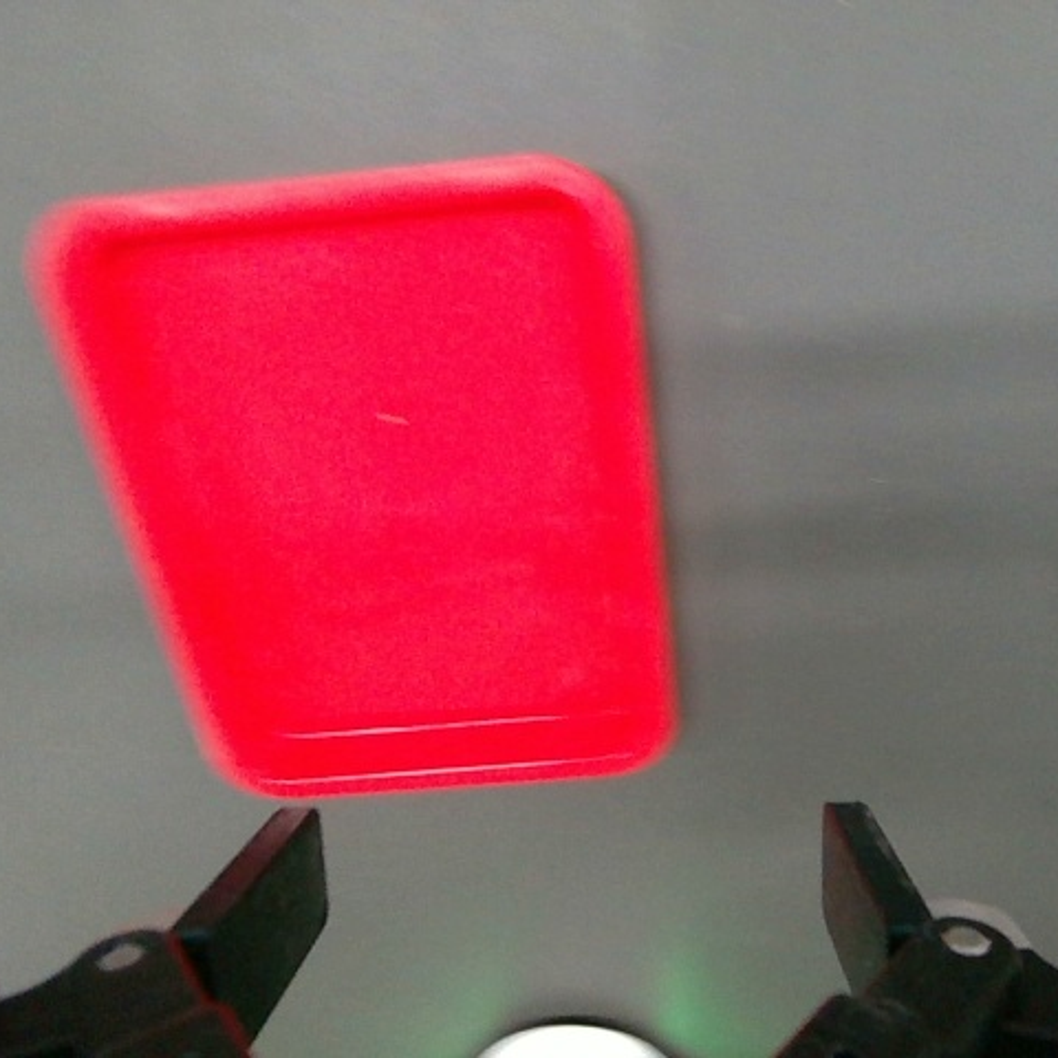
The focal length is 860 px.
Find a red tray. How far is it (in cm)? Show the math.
Position in the image: (362, 397)
Endpoints: (326, 177), (387, 789)
Size in pixels = sqrt((387 - 326)^2 + (789 - 177)^2) = 615 px
Real size: about 33.6 cm
Distance = focal length * real size / size in pixels = 860 * 33.6 / 615 = 47.0 cm
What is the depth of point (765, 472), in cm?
45.1
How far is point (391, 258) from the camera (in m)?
0.406
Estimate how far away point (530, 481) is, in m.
0.452
